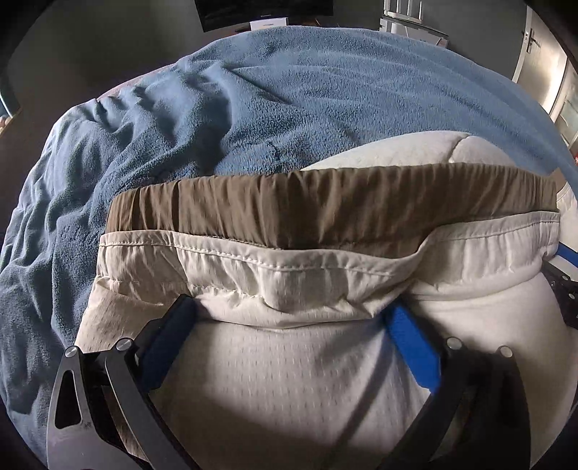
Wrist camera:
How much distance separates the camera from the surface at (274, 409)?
approximately 7.2cm

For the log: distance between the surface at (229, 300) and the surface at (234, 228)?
approximately 3.7cm

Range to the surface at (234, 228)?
approximately 9.2cm

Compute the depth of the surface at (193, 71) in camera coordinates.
approximately 26.3cm

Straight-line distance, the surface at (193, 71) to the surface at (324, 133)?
approximately 26.7cm

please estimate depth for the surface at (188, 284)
approximately 11.0cm

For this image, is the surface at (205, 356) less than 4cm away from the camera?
no

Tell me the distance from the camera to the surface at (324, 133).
approximately 18.4cm

